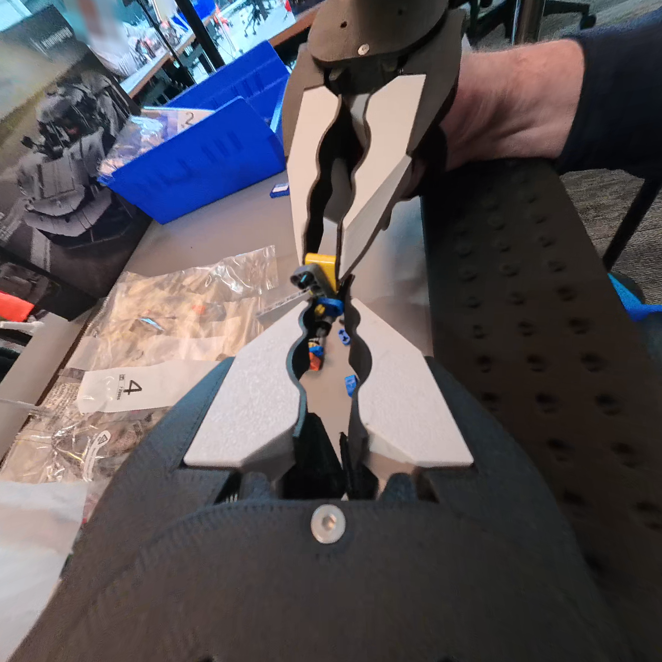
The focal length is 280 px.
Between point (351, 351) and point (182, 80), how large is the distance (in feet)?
10.83

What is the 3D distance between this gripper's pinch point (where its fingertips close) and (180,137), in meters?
0.39

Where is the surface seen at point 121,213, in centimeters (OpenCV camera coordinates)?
(-37.4, -21.1, 49.7)

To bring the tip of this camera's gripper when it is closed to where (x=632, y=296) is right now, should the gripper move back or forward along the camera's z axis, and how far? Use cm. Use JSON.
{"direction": "forward", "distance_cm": 40.0}

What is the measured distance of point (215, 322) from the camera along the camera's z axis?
29.2 cm

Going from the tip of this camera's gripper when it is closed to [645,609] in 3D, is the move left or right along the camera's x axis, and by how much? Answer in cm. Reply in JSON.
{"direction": "right", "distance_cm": 11.1}

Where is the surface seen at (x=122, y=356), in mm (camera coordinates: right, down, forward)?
(-213, 26, 284)

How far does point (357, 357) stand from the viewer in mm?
108

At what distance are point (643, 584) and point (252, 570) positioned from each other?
14.9 cm

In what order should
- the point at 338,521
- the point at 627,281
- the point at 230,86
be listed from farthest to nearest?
the point at 627,281 → the point at 230,86 → the point at 338,521

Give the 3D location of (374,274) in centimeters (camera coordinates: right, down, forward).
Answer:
(4.0, -5.1, 25.2)

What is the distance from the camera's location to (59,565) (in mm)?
136

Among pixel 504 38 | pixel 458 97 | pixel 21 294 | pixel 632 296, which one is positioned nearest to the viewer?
pixel 458 97

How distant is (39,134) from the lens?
0.40 metres

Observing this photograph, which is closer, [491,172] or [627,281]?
[491,172]

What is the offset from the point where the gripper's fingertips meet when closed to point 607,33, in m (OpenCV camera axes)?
(0.183, -0.182, 0.033)

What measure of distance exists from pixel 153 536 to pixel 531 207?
0.857 ft

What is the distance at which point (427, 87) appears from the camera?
0.13m

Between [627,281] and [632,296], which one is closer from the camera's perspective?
[632,296]

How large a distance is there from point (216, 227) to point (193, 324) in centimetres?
19.7

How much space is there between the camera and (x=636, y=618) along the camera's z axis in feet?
0.32

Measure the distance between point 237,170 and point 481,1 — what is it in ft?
6.70

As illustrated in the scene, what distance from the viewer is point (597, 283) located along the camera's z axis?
158 millimetres

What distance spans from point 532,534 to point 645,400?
0.424 feet

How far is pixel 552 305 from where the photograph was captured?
160 millimetres

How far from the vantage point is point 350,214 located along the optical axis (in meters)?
0.13
